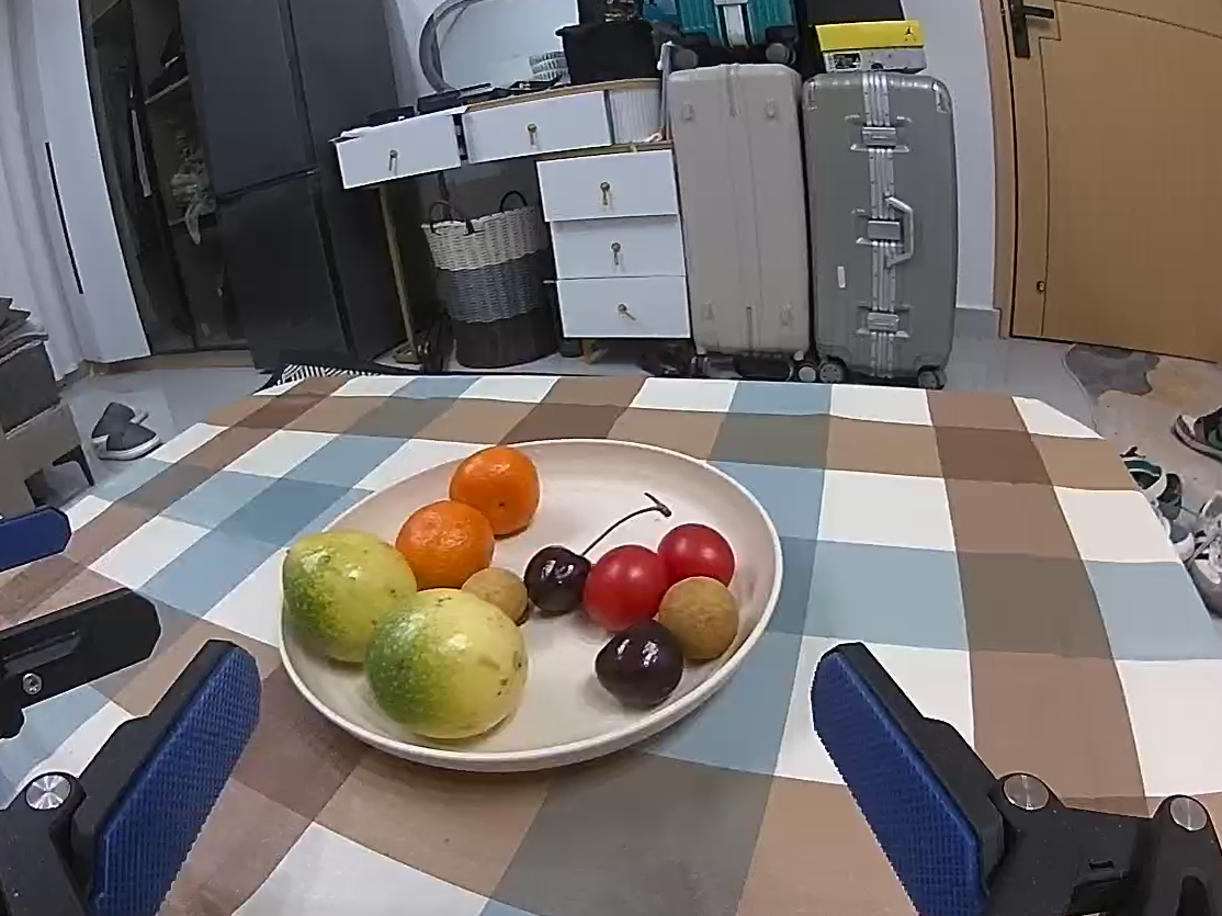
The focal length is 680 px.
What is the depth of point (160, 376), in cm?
260.6
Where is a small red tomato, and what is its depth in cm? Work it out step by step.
Position in the image: (629, 583)
Opposite edges: (603, 627), (647, 549)
Apparent span = sqrt((647 - 603)^2 + (627 - 549)^2) = 90 px
Physical span ≈ 3.2 cm
Distance from the camera = focal length * physical span / apparent span = 680 * 3.2 / 90 = 24.2 cm
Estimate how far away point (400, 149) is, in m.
1.631
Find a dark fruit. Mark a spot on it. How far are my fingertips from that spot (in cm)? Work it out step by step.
Where the fingertips would meet: at (542, 649), depth ≈ 12.9 cm
Dark fruit: at (642, 662), depth ≈ 20.0 cm
Forward = object depth - fingertip depth = 20.0 - 12.9 = 7.1 cm
Right of the fingertips ≈ 3.1 cm
Down from the fingertips ≈ 2.5 cm
Total distance = sqrt(forward^2 + right^2 + down^2) = sqrt(7.1^2 + 3.1^2 + 2.5^2) = 8.1 cm
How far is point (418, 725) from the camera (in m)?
0.188
